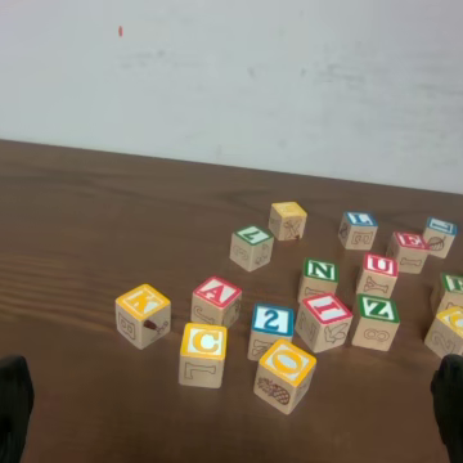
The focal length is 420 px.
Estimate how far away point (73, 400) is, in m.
0.268
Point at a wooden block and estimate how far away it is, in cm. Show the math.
Pixel: (284, 373)
Opposite edges: (266, 402), (300, 349)
Size in pixels = √((300 - 266)² + (402 - 349)²) = 63 px
Physical size ≈ 4.2 cm
Distance = focal length · physical size / size in pixels = 420 · 4.2 / 63 = 28.0 cm
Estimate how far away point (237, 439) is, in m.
0.256
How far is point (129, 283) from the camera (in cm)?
37.0
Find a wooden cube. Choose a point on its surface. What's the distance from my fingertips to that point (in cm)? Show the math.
Where the fingertips would meet: pixel (225, 380), depth ≈ 9.5 cm
Wooden cube: pixel (324, 315), depth ≈ 31.3 cm
Forward = object depth - fingertip depth = 31.3 - 9.5 = 21.8 cm
Right of the fingertips ≈ 7.2 cm
Down from the fingertips ≈ 2.9 cm
Straight-line distance = √(forward² + right² + down²) = √(21.8² + 7.2² + 2.9²) = 23.1 cm
